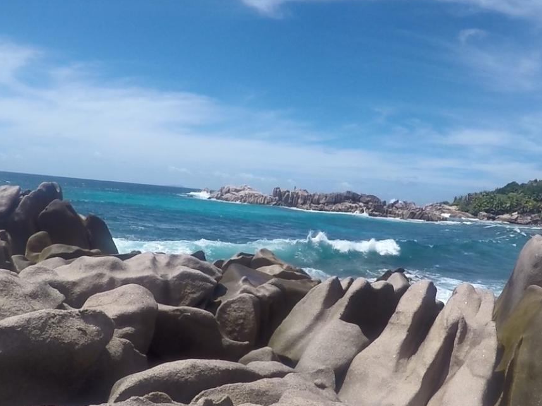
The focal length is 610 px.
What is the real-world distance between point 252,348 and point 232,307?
1.59ft

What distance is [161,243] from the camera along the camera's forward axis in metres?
23.8

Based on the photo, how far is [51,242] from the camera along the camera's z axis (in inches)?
456

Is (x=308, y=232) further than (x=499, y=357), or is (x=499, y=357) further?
(x=308, y=232)

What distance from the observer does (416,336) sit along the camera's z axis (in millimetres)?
5745

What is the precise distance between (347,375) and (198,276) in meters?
2.52

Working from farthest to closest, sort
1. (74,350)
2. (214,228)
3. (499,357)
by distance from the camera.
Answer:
1. (214,228)
2. (499,357)
3. (74,350)

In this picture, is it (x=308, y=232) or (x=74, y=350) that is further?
(x=308, y=232)

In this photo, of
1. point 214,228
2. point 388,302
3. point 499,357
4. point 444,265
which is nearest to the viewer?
point 499,357

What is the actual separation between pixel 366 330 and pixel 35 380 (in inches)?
148

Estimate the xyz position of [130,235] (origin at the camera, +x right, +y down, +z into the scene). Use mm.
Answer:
(-6088, 1425, 26942)

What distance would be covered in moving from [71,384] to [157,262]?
13.4 ft

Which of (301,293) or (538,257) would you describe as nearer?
(538,257)

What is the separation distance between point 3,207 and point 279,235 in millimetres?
24673

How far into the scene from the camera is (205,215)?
49737 millimetres

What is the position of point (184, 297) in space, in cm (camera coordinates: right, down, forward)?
(-97, 108, 704)

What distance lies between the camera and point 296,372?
467 cm

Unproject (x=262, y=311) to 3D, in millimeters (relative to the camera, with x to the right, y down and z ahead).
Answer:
(-92, 1234, 7015)

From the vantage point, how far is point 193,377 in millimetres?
3739

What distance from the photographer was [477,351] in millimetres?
5018

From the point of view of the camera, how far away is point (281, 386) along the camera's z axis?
12.8 ft

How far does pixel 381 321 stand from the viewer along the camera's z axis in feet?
21.9

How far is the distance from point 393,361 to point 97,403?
2592 millimetres
